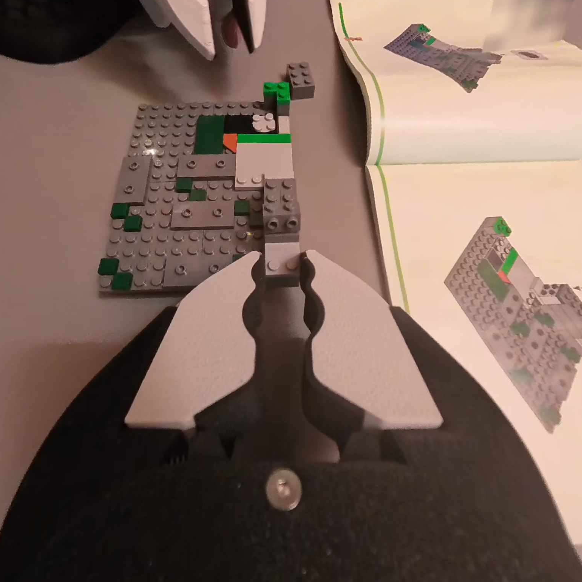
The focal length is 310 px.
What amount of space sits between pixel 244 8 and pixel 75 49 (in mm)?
145

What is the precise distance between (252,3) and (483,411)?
0.685ft

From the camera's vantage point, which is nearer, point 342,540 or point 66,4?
point 342,540

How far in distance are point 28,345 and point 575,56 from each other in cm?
39.2

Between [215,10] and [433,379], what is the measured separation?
26.2 centimetres

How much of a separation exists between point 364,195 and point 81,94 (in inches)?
8.23

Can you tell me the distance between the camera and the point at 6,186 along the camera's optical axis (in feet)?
0.585

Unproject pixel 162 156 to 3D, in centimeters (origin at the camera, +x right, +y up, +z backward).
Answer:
(-8.0, 8.4, -18.3)

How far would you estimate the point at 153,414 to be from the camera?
2.58 inches

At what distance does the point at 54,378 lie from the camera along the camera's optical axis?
14.7cm

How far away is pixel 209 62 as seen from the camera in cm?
21.9

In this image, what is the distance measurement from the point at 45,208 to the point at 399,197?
21.2 centimetres

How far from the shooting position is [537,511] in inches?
2.10

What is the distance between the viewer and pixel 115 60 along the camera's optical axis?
0.215m

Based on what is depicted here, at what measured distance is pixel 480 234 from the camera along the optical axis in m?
0.180

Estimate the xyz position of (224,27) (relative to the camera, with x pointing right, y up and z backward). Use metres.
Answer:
(-0.043, 0.174, -0.190)

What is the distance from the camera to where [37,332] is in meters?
0.153

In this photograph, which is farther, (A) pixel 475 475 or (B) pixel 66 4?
(B) pixel 66 4

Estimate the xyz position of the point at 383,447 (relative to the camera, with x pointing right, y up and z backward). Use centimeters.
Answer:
(1.9, -3.2, -6.5)

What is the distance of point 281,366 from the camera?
155 millimetres
